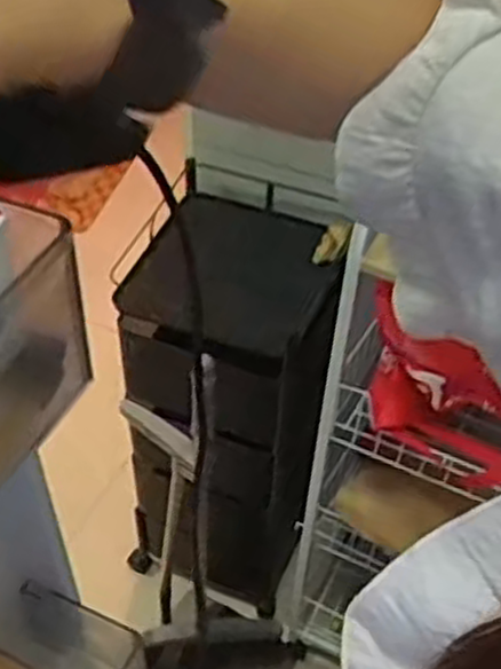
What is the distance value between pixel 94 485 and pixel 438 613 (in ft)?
4.463

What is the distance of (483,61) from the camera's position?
13.45 inches

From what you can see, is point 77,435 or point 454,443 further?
point 77,435

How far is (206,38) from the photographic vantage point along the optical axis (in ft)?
1.034

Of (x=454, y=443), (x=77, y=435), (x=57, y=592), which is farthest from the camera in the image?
(x=77, y=435)

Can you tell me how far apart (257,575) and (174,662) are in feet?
0.665

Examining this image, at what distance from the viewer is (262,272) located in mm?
1214

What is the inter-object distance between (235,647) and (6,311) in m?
1.253

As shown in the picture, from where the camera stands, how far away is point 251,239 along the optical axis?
1.194 metres

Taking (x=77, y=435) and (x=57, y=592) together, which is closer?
(x=57, y=592)

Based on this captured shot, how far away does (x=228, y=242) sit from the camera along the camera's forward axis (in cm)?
119.7

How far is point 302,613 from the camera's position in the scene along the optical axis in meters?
1.471

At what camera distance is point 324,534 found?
1.237 m

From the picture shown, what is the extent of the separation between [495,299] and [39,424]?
196 mm

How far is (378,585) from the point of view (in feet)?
0.983

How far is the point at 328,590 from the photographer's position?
4.464 feet

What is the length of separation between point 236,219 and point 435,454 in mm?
403

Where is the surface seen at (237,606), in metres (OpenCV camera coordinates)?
(-0.022, 0.476, 1.477)

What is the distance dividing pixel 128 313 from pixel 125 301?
2.1 centimetres

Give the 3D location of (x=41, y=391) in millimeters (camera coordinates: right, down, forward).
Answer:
(-91, 25, 371)

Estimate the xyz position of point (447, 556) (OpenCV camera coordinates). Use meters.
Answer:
(0.064, 0.073, 0.285)

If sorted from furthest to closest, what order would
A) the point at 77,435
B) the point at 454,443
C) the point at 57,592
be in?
1. the point at 77,435
2. the point at 454,443
3. the point at 57,592
